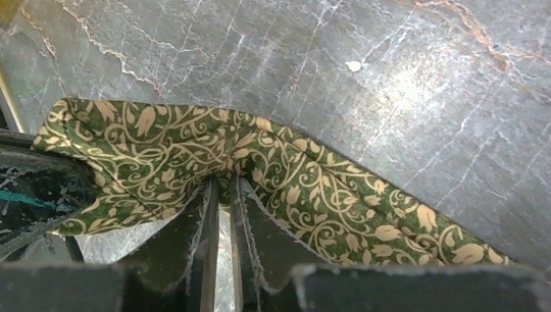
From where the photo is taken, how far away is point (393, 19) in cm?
13.7

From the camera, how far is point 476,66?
0.127m

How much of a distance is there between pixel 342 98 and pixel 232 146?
39 millimetres

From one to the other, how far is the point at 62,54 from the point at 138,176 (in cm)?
13.9

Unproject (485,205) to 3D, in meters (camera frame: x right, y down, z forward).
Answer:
(0.057, 0.013, 0.128)

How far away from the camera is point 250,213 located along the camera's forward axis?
0.109 metres

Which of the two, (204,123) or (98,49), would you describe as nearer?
(204,123)

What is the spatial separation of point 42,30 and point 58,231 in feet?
0.533

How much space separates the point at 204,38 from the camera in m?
0.172

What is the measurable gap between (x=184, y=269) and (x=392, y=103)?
3.51 inches

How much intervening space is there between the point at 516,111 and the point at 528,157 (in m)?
0.012

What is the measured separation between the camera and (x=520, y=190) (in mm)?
124

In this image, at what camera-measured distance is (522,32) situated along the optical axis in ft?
0.399

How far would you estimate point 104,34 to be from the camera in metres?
0.201

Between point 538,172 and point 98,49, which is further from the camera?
point 98,49

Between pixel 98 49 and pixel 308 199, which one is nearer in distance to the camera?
pixel 308 199

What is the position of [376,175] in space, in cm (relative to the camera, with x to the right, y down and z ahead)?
(3.1, 0.6, 14.1)

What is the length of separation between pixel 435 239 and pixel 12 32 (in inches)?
9.67

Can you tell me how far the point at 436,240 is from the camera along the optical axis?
0.432 feet

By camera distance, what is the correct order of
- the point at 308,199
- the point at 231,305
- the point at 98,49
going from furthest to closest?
1. the point at 98,49
2. the point at 231,305
3. the point at 308,199

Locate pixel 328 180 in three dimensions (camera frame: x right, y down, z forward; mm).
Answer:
(16, 8, 144)

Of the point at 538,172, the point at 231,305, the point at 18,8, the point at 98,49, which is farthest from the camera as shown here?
the point at 18,8

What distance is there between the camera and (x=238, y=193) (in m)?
0.127
